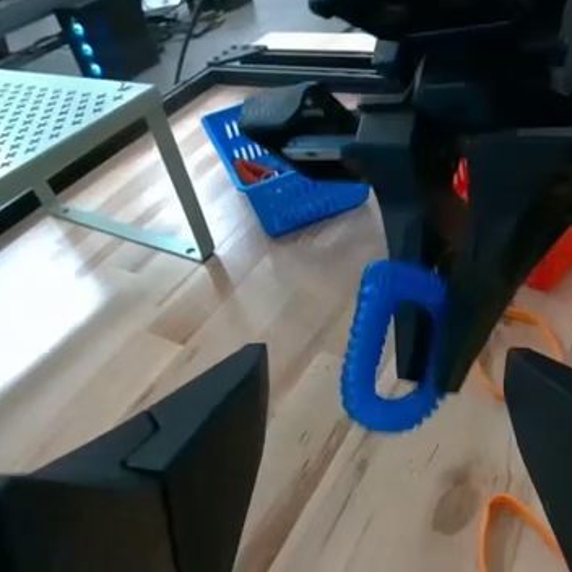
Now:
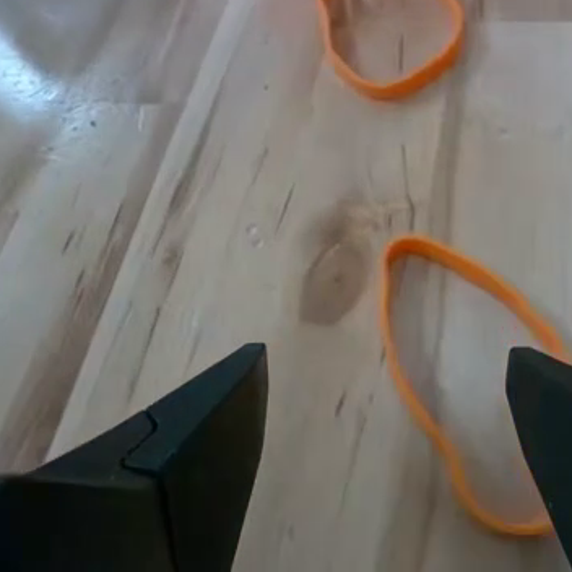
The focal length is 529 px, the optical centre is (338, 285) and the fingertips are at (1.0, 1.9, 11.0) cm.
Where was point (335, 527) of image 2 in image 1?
out of view
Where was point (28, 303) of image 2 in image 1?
[274, 469]
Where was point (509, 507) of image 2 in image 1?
out of view
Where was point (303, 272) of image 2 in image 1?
[438, 496]
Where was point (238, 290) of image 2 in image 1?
[397, 497]
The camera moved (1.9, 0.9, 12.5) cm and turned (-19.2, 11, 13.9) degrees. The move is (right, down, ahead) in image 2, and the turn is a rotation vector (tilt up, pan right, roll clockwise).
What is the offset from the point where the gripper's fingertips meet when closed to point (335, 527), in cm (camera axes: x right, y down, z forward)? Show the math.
Same point in image 1: out of view, so can't triangulate
Estimated depth: about 11.7 cm
Right of the camera = (x - centre x) * depth / focal length = (335 - 338) * 11.7 / 529 = -0.1 cm
Down from the camera = (y - centre y) * depth / focal length = (527 - 285) * 11.7 / 529 = 5.4 cm
From the fingertips = (right, down, depth) - fingertips = (-0.1, 5.4, 11.7) - (1.0, 1.9, 11.0) = (-1.1, 3.5, 0.7) cm
Between the fingers? no
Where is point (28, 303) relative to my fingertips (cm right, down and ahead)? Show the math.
Same point in image 1: (274, 469)
Lens distortion: small
With the camera's turn undone = (274, 469) rotated by (19.2, -11, -13.9) degrees = (199, 311)
Shift in x = 199 - 28 = 171 px
Pixels from centre = 199 - 338 = -139 px
Depth = (focal length * move right - pixels from centre * move ahead) / shift = (529 * 1.9 - (-139) * 12.5) / 171 = (1005.1 - (-1737.5)) / 171 = 2742.6 / 171 = 16.0 cm
Right of the camera = (x - centre x) * depth / focal length = (28 - 338) * 16.0 / 529 = -9.4 cm
Down from the camera = (y - centre y) * depth / focal length = (303 - 285) * 16.0 / 529 = 0.5 cm
From the fingertips = (right, down, depth) - fingertips = (-9.4, 0.5, 16.0) - (1.0, 1.9, 11.0) = (-10.4, -1.4, 5.0) cm
Between the fingers? no
